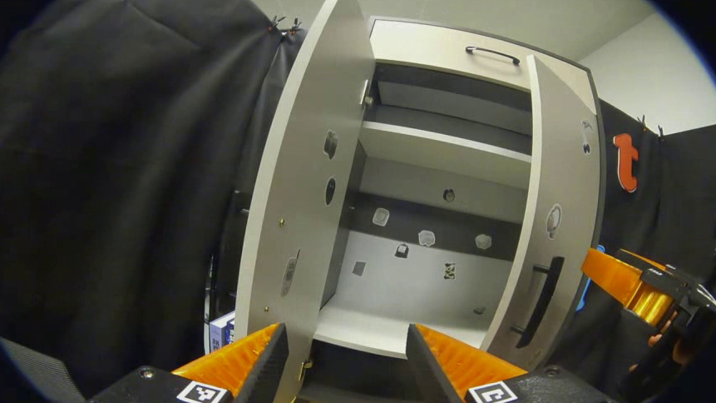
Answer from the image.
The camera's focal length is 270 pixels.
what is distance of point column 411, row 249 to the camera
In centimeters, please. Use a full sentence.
From the viewpoint of this photo, point column 411, row 249 is 65.1 centimeters away.

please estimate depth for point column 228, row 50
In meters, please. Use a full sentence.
In this image, the depth of point column 228, row 50 is roughly 0.596 meters.

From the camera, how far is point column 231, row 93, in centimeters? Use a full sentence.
From where the picture was taken, point column 231, row 93 is about 66.8 centimeters away.

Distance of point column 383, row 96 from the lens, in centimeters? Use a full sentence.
Point column 383, row 96 appears at a camera distance of 63.4 centimeters.

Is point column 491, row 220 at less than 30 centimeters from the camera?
No.

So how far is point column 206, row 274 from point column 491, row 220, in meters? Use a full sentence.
The actual distance between point column 206, row 274 and point column 491, row 220 is close to 0.832 meters.

